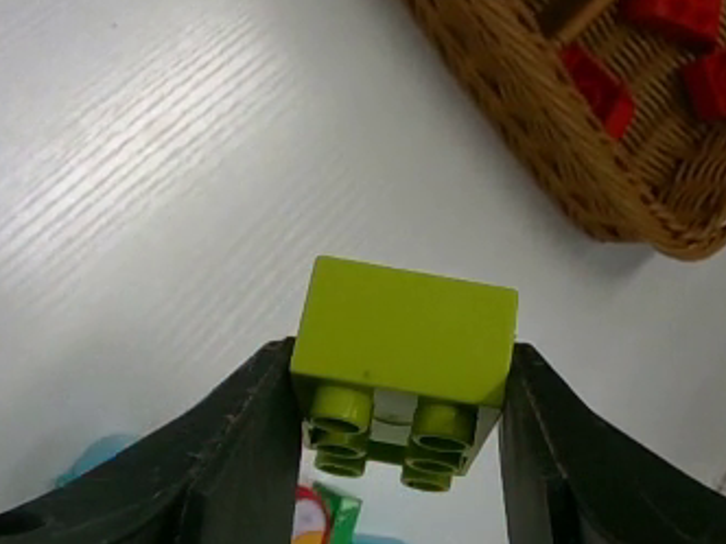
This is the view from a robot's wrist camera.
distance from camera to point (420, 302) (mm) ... 130
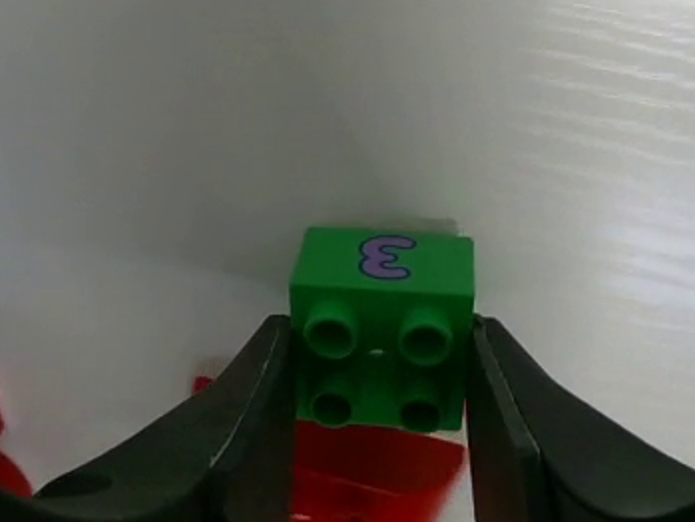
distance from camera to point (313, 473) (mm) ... 158
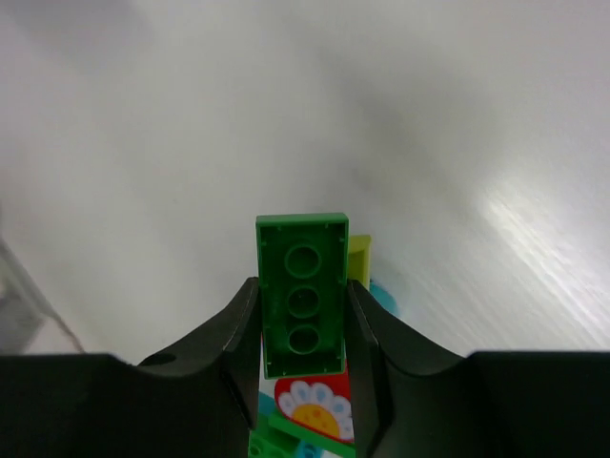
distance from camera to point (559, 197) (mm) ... 189
